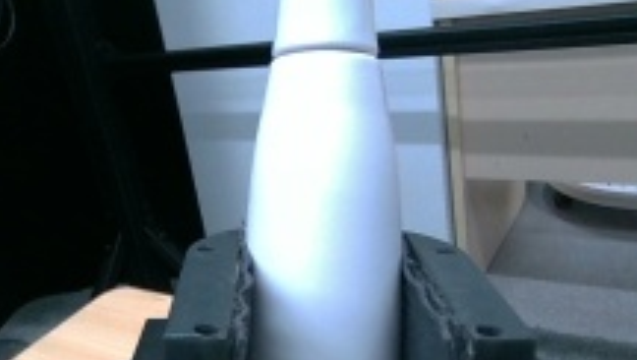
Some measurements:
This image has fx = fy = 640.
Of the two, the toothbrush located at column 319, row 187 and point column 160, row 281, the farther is point column 160, row 281.
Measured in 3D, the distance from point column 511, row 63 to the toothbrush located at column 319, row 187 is 1.31 m.
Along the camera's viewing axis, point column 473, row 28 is 1.03 m out.
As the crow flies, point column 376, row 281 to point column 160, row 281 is 1.54 m.
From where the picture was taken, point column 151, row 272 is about 1.54 m away.
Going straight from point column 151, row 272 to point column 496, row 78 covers 0.90 m.
